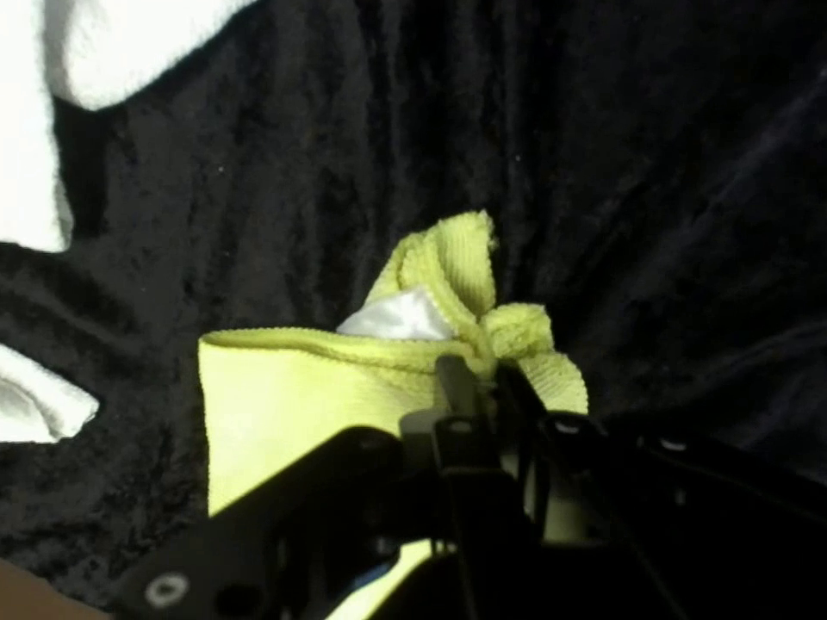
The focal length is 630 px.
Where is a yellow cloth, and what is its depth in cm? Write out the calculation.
Location: (298, 384)
Endpoints: (205, 399), (543, 308)
Apparent span = sqrt((543 - 205)^2 + (399 - 308)^2) = 350 px
Actual span ≈ 11.2 cm
Distance = focal length * actual span / apparent span = 630 * 11.2 / 350 = 20.2 cm
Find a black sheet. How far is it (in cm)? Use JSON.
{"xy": [674, 134], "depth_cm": 16.9}
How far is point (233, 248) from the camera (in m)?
0.202
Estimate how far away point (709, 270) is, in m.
0.183
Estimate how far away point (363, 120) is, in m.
0.180
